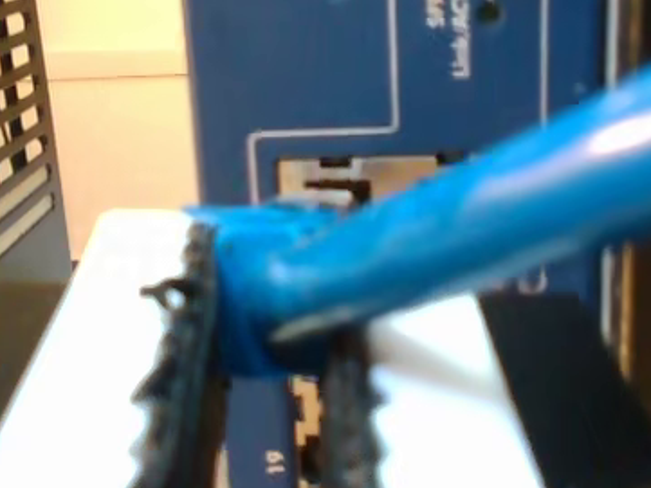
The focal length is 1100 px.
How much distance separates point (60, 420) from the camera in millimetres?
76

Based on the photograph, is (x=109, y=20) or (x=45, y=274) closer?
(x=45, y=274)

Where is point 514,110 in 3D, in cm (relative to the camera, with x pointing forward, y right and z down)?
(12.1, 2.1, -1.5)

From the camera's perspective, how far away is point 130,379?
0.266 ft

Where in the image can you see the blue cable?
(471, 222)

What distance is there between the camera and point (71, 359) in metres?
0.084

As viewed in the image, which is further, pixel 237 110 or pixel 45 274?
pixel 45 274

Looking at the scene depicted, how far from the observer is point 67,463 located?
7.2 centimetres

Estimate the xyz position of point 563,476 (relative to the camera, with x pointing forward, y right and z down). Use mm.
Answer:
(72, 15, 15)

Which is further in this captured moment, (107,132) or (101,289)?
(107,132)

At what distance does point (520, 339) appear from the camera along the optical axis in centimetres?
8.9

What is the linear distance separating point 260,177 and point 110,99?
2.031 metres

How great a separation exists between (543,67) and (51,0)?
205.7 cm

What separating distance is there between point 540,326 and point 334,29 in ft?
0.148

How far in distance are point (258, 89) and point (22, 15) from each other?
1.347 ft

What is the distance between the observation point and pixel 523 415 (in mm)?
78

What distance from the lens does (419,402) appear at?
80 mm

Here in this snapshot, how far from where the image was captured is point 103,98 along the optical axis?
209.9cm
